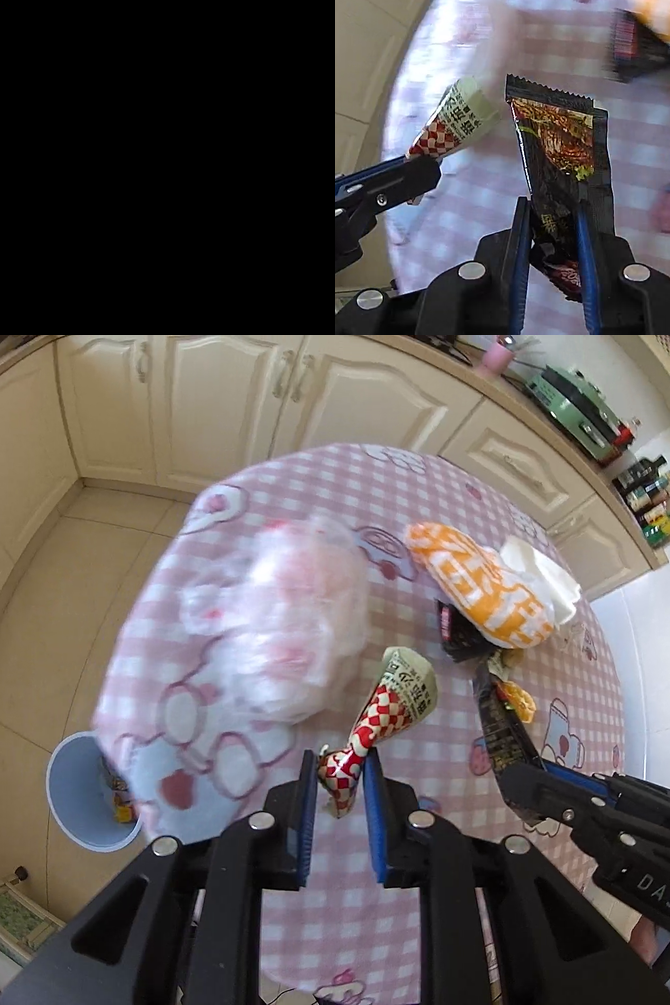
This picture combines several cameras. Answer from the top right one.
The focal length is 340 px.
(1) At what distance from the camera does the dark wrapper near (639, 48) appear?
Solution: 17.0 cm
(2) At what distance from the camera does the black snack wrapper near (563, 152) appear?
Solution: 12.7 cm
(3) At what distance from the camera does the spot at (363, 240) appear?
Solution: 135.0 cm
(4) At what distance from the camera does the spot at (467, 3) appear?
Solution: 19.8 cm
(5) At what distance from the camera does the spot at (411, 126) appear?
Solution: 26.9 cm
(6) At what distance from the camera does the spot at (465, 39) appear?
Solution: 19.9 cm
